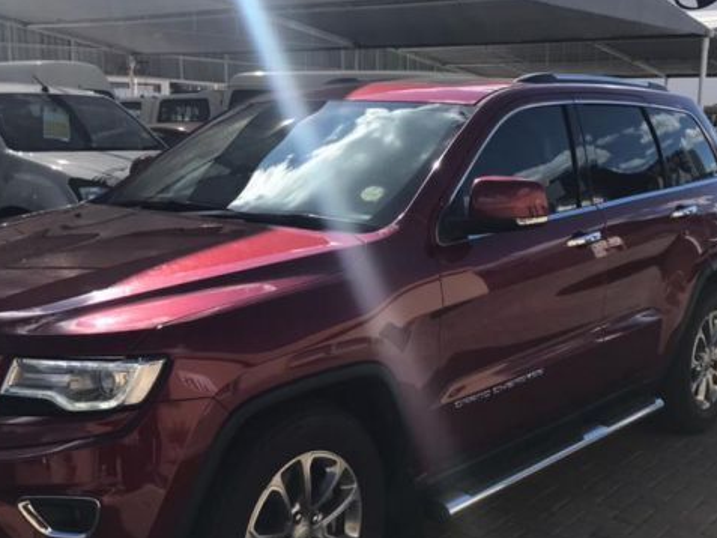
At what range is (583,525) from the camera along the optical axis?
400cm

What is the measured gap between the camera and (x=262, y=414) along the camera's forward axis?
107 inches

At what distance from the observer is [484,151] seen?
11.8 feet

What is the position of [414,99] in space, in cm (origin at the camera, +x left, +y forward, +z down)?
(-22, 382, -66)

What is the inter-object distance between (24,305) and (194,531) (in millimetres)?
759

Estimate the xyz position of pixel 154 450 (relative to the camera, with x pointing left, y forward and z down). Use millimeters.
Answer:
(518, 2420, 459)

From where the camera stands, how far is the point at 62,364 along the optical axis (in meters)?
2.43

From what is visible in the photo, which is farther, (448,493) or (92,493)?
(448,493)

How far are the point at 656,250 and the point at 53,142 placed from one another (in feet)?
16.8

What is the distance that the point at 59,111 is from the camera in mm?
8083

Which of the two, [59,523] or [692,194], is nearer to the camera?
[59,523]

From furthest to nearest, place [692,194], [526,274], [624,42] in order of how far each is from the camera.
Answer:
[624,42] > [692,194] > [526,274]

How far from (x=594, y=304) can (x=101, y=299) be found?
2.22 metres

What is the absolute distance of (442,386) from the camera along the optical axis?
3.24 meters

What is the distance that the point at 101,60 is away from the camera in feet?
103

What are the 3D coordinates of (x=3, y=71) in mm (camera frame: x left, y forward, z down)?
(4218, 11418, -2349)

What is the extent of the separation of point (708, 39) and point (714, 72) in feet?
31.4

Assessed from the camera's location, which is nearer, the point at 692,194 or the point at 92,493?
the point at 92,493

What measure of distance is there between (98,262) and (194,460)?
77 centimetres

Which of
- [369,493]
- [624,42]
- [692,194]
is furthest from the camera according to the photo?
[624,42]

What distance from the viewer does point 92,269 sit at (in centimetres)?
284

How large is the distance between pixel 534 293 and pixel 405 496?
3.13 feet

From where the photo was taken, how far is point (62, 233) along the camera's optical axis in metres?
3.37
